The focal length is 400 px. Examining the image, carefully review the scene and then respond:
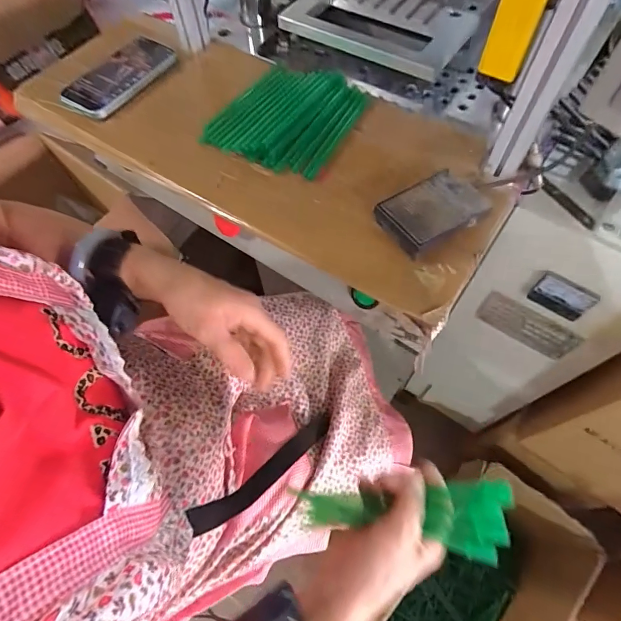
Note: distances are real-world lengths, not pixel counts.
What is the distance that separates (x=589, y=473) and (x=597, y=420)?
18.5 cm

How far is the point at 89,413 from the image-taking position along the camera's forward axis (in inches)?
10.09

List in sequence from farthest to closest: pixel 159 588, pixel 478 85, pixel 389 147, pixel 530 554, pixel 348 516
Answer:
pixel 530 554 > pixel 478 85 > pixel 389 147 > pixel 348 516 > pixel 159 588

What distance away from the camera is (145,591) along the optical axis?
20.9 cm

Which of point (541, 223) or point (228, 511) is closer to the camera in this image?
point (228, 511)

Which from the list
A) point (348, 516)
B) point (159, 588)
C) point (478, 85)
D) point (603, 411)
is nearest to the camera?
point (159, 588)

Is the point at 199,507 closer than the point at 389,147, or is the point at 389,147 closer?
the point at 199,507

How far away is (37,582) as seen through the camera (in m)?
0.18

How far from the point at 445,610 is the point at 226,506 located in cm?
87.8

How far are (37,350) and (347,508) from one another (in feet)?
0.93

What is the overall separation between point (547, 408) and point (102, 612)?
78.9 centimetres

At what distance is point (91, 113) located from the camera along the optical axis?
0.51 meters

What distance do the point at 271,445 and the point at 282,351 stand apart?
0.18 metres

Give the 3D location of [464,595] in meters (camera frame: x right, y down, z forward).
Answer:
(0.381, 0.704, 0.981)

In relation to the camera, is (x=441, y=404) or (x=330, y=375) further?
(x=441, y=404)

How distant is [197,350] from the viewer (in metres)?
0.51

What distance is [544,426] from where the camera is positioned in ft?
2.45

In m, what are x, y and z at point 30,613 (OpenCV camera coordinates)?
(-0.124, 0.134, 0.175)

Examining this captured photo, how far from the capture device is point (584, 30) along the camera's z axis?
0.33m

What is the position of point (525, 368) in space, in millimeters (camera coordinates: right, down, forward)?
(407, 110, 750)

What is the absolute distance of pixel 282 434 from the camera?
504 millimetres

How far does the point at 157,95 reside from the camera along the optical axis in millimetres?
523

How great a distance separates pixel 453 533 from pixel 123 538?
0.24 meters
